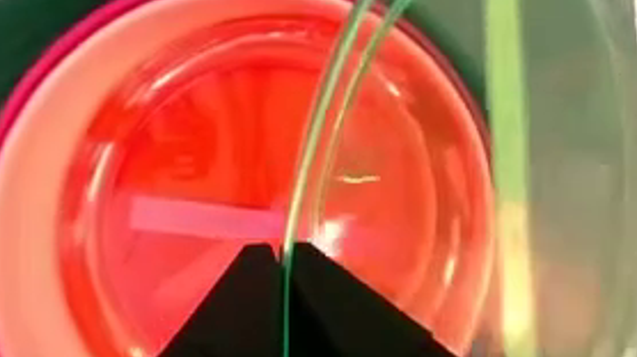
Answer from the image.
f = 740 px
viewer distance to the spot at pixel (159, 328) ... 278 mm
camera depth of the spot at pixel (26, 12) ... 254 mm
the spot at pixel (85, 8) range from camera ... 252 mm
sensor-to-spot at pixel (431, 303) distance ... 300 mm
the spot at pixel (257, 133) camera depth ... 275 mm
depth to the spot at pixel (65, 37) ... 241 mm
